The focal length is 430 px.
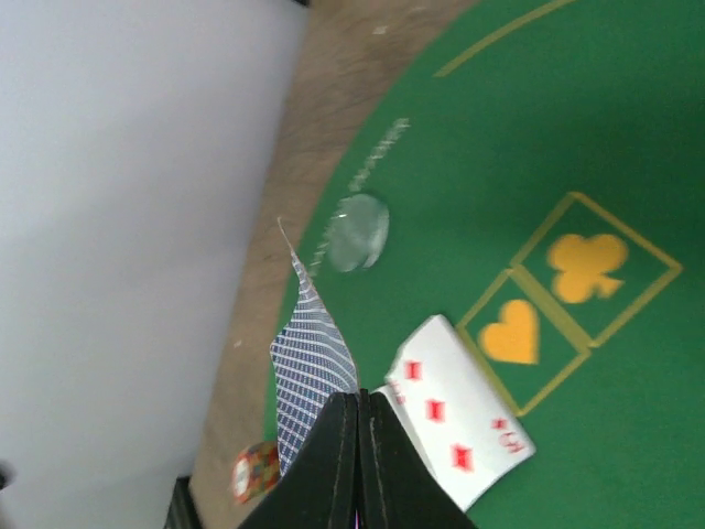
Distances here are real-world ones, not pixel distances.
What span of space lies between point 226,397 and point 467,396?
0.380m

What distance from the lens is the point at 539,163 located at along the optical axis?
0.210 meters

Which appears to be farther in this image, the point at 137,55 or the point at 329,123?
the point at 137,55

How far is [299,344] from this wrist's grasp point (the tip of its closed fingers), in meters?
0.038

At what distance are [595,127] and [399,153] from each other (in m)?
0.145

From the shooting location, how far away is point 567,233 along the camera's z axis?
0.189 meters

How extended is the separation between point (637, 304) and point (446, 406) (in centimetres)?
9.8

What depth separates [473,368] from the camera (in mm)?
213

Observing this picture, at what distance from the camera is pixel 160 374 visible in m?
0.591

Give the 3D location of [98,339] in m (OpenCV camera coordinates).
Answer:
(-0.323, 0.097, 0.547)

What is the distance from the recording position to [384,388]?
262mm

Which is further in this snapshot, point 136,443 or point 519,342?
point 136,443

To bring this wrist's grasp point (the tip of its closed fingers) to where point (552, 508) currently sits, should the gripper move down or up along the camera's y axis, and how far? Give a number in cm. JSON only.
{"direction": "down", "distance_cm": 6.3}

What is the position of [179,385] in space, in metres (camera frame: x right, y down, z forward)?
(-0.243, 0.171, 0.605)

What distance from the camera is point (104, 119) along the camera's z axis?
1.706 ft

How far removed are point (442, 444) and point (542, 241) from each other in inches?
4.33

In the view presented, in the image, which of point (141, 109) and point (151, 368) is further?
point (151, 368)

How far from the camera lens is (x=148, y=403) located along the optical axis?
587mm

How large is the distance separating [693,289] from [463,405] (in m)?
0.106

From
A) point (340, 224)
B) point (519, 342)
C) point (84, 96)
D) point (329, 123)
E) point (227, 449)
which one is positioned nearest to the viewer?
point (519, 342)

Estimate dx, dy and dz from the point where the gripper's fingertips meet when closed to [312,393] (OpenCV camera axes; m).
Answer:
(-0.012, 0.002, 0.026)

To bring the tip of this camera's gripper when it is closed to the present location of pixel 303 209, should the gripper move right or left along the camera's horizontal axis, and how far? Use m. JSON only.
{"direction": "left", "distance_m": 0.049}

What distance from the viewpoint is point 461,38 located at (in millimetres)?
282

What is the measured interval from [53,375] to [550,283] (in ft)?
1.908

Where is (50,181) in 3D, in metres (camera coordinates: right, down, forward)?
(-0.353, -0.098, 0.500)

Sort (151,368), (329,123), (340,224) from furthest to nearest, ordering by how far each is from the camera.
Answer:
(151,368), (329,123), (340,224)

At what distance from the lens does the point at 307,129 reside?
1.567 feet
